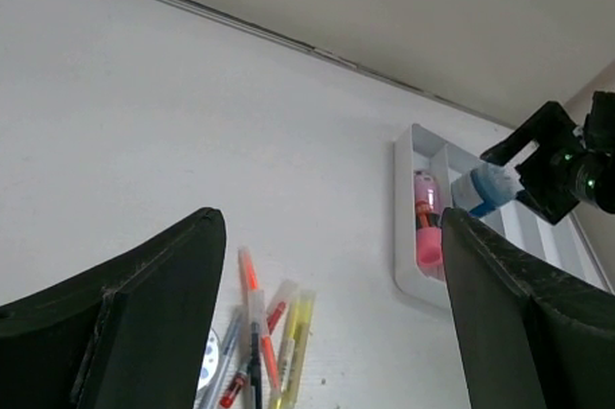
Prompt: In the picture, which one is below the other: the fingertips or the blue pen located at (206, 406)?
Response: The blue pen located at (206, 406).

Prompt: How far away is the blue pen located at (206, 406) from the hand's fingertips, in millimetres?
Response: 340 mm.

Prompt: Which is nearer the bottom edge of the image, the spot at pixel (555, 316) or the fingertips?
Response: The spot at pixel (555, 316).

